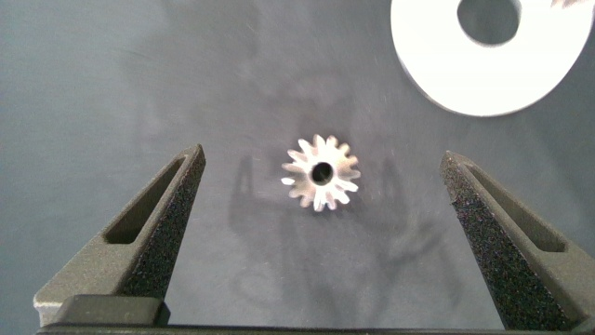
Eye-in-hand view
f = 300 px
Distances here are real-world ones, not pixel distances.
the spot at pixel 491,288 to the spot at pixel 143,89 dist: 24cm
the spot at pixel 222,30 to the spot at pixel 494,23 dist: 20cm
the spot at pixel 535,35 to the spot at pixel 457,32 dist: 6cm
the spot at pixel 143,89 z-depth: 22cm
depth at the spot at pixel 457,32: 22cm
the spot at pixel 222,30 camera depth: 22cm
